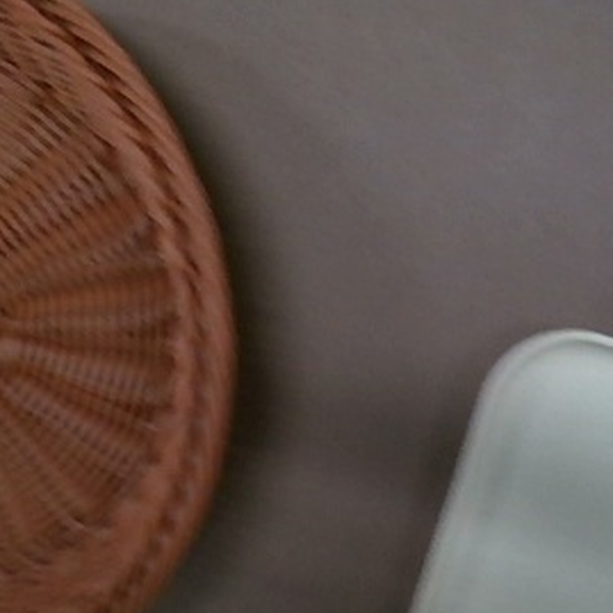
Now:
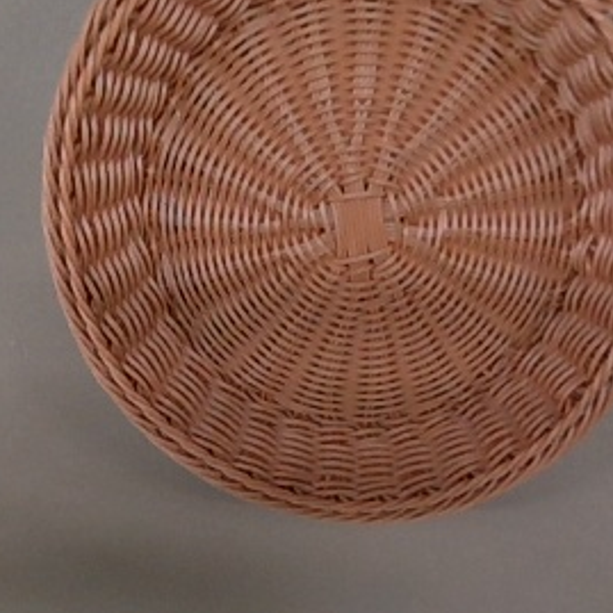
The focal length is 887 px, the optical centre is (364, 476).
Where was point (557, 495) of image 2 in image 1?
out of view
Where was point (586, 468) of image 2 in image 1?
out of view
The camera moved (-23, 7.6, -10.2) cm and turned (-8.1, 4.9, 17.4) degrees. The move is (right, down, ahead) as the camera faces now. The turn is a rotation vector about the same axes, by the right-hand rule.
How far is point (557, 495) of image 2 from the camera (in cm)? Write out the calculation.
In image 1: out of view, so can't triangulate
Depth by eye ≈ 51.6 cm
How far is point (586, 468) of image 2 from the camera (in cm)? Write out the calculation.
In image 1: out of view, so can't triangulate
Depth by eye ≈ 50.8 cm
